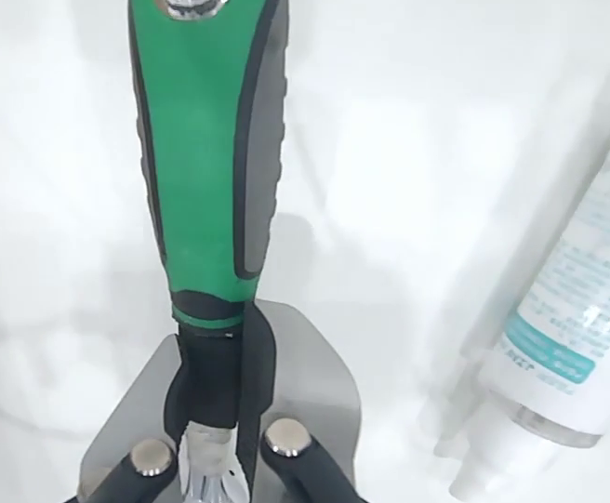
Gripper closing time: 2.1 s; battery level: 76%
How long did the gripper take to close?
The gripper took 2.1 s to close.
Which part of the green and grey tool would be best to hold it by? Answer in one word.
Handle
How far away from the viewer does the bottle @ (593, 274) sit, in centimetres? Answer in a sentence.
That's 12.4cm.
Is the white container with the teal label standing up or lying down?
It is lying on its side.
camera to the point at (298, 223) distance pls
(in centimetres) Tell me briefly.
14.8cm, roughly.
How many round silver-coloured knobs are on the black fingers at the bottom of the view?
Two
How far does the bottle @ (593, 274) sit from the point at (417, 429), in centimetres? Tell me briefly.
About 8.9cm.
